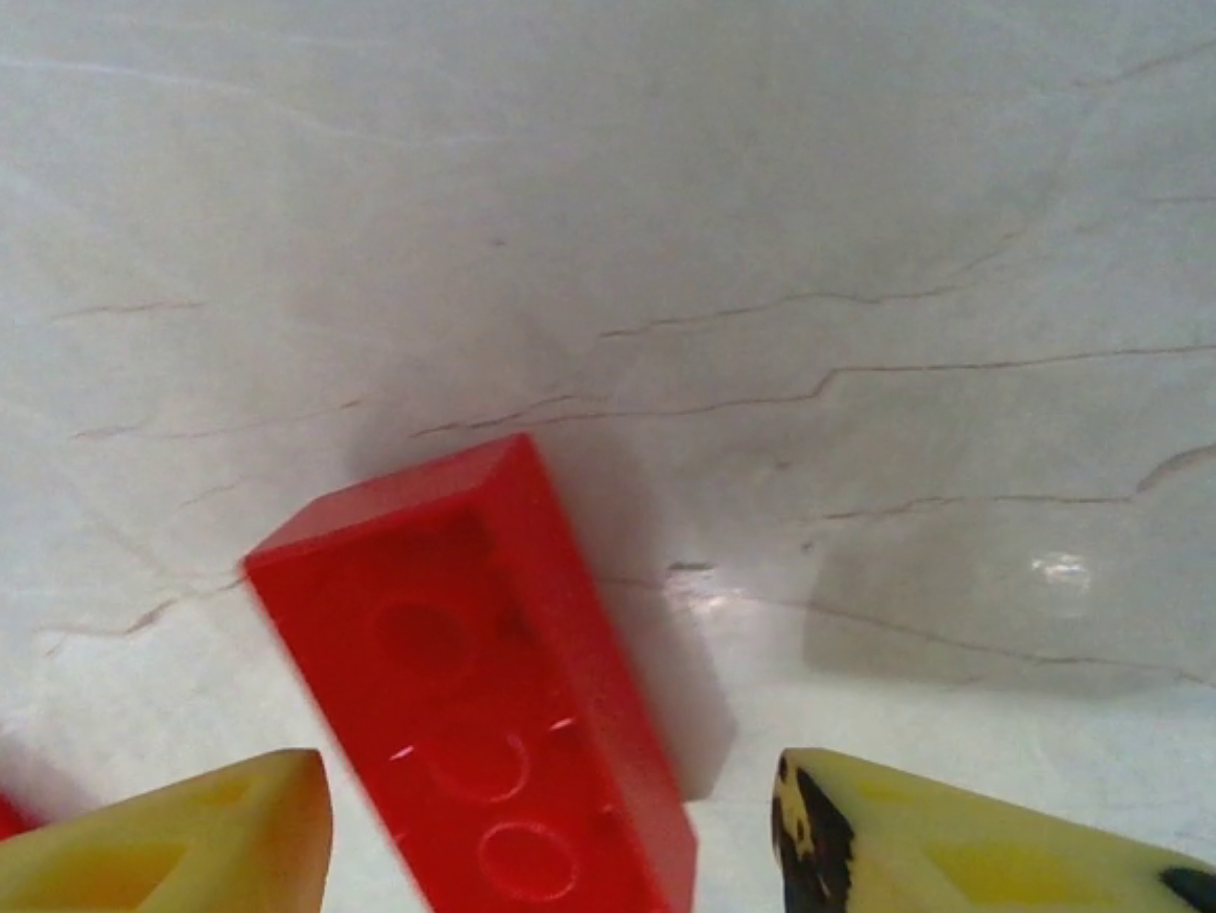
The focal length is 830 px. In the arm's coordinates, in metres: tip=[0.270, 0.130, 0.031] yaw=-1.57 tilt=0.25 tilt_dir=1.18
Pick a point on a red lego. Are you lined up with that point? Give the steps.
Red lego: pixel (474, 710)
Where the gripper would land: (549, 792)
Gap right in the picture ≈ -0.008 m
Gap up in the picture ≈ 0.011 m
Picture right, in the arm's axes = (cos(yaw), sin(yaw)) = (cos(-1.57), sin(-1.57)) = (0.001, -1.000)
Picture up, in the arm's axes = (-sin(yaw), cos(yaw)) = (1.000, 0.001)
Move = gap right × picture right + gap up × picture up = -0.008 × (0.001, -1.000) + 0.011 × (1.000, 0.001) = (0.011, 0.008) m
Target = tip + move = (0.270, 0.130) + (0.011, 0.008) = (0.281, 0.138) m
Length of the move = √(0.011² + 0.008²) = 0.014 m
Lined up (within 0.02 m)? 0.014 < 0.02, so yes
